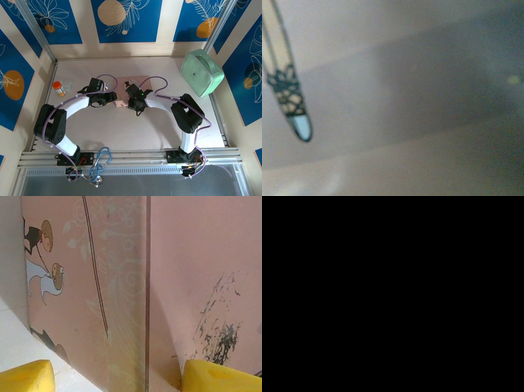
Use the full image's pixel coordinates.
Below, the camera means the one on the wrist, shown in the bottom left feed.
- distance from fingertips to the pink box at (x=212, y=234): 2.1 inches.
